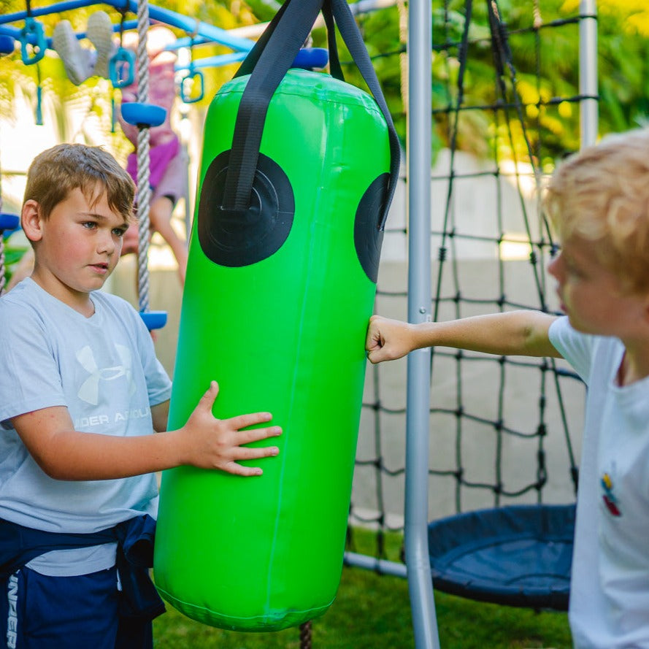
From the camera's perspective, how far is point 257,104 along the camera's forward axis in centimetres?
110

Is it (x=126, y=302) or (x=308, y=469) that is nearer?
(x=308, y=469)

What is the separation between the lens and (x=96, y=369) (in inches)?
47.5

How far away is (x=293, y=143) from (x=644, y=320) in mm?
517

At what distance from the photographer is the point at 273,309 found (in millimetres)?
1106

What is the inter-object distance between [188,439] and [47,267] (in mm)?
350

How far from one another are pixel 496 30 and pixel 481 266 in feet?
6.43

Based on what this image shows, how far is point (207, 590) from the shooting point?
1121mm

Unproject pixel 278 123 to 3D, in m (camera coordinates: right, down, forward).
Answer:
(-0.06, -0.28, 1.12)

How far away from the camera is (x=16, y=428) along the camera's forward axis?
3.60ft

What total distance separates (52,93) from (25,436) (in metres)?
3.68

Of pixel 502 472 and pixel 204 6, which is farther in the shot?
pixel 204 6

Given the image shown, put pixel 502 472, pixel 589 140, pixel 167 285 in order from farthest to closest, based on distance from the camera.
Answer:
pixel 167 285
pixel 502 472
pixel 589 140

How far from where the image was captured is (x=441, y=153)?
6.87 m

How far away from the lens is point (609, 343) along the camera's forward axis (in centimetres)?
100

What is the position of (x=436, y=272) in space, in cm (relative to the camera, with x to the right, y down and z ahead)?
(56, -26, 403)

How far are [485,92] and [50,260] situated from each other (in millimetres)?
6719

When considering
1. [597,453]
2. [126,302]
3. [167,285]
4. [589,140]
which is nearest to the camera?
[597,453]

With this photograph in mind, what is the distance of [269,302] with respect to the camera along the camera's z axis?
1.11 meters

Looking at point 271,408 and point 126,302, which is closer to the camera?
point 271,408

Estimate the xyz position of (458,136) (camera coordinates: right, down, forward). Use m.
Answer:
(1.16, -1.63, 7.04)

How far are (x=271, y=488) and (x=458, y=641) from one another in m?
1.51

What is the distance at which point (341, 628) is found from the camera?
244cm
